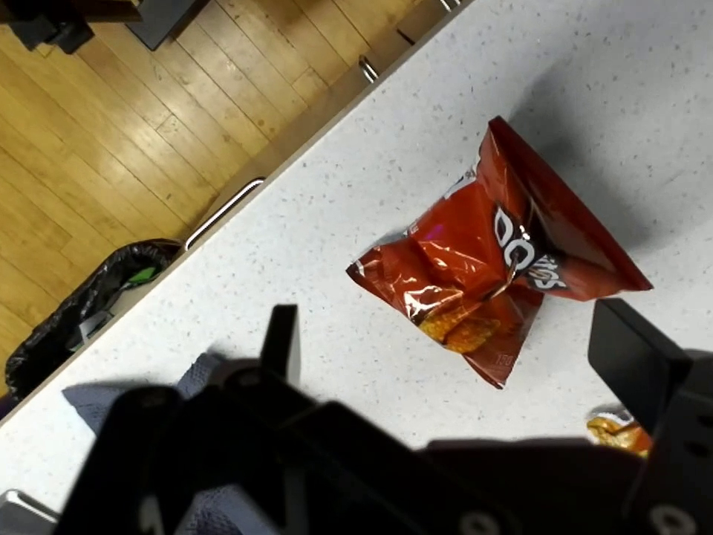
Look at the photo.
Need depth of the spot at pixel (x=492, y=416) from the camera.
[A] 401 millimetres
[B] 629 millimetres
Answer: A
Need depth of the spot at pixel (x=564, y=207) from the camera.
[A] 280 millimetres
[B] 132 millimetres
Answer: A
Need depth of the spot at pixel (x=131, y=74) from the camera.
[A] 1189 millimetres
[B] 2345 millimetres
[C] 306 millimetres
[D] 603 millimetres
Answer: A
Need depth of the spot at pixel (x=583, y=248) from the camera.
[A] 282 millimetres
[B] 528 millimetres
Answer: A
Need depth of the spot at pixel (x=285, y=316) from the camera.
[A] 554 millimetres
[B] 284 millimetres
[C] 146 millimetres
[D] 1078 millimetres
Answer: C
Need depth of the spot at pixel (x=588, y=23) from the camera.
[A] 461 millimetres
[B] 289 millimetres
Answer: B
